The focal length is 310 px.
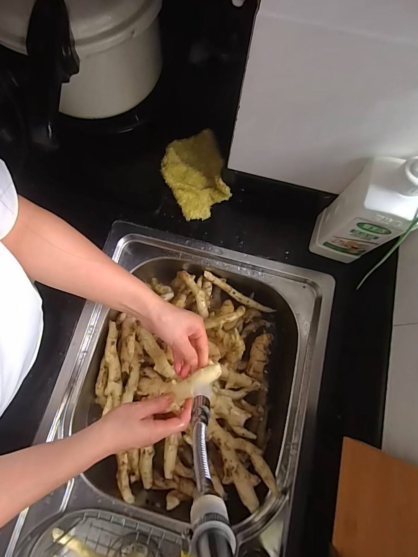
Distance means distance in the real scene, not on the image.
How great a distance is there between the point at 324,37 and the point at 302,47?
20 mm

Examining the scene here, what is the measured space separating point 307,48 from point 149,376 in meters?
0.521

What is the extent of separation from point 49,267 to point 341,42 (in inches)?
15.72

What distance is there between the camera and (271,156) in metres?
0.452

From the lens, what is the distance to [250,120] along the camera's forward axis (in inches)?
15.47

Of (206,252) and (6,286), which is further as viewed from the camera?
(206,252)

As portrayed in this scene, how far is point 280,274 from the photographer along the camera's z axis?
1.896ft

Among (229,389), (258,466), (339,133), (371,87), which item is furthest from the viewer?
(229,389)

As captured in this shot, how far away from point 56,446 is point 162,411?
0.135 m

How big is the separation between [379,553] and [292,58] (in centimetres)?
50.7

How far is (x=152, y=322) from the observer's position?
0.436m

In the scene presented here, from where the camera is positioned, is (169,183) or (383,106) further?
(169,183)

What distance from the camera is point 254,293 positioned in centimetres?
67.0

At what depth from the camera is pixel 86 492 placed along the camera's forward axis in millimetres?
504

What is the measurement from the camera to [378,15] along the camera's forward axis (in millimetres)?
244

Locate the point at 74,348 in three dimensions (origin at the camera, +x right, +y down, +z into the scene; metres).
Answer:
(-0.227, 0.111, 0.529)

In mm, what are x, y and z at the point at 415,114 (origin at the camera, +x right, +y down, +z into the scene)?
(220, -179, 332)

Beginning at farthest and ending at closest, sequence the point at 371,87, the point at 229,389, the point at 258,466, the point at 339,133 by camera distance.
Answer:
the point at 229,389 → the point at 258,466 → the point at 339,133 → the point at 371,87

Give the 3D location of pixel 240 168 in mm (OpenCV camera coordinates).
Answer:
(50, -186, 505)

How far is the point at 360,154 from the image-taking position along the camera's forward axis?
409 millimetres

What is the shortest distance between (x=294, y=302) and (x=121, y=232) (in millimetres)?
344

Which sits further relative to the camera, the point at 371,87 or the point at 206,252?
the point at 206,252

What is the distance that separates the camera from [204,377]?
467 mm
